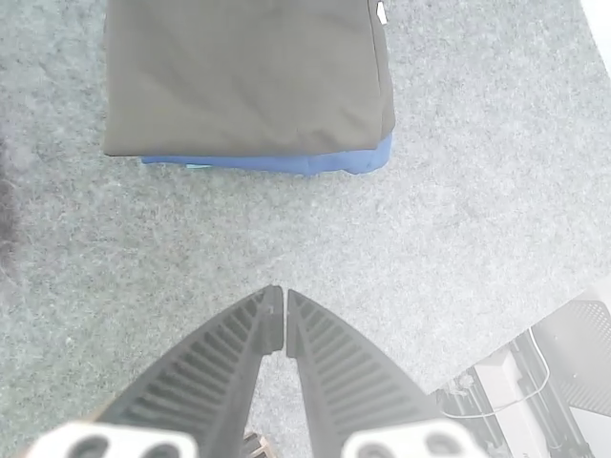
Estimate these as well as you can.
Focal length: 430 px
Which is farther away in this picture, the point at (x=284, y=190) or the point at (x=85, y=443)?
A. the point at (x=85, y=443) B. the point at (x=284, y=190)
B
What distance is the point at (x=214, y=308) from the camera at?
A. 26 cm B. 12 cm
A
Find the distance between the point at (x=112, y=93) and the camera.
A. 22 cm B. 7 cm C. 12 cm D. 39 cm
A
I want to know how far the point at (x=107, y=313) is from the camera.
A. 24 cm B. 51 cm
A
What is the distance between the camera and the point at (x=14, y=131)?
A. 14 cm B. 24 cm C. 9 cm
B
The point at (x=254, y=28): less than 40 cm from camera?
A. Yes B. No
A
